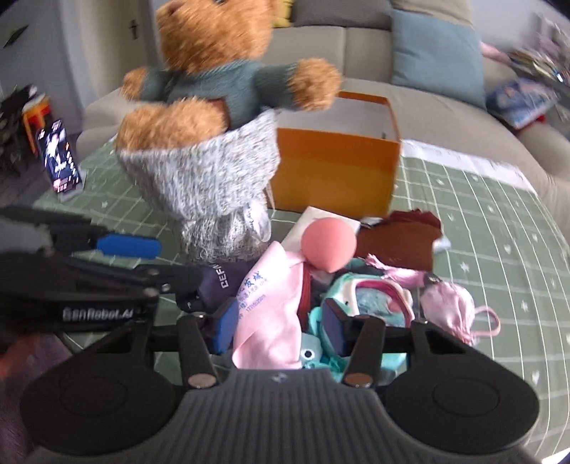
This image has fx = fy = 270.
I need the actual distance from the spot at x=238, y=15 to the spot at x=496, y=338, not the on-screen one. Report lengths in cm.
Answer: approximately 38.9 cm
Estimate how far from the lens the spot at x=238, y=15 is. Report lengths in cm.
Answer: approximately 15.2 cm
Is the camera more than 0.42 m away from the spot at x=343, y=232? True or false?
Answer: false
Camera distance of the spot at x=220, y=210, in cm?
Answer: approximately 20.8 cm
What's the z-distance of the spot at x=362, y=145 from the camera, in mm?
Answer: approximately 259 mm
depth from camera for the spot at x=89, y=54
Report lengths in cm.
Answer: approximately 152.3 cm
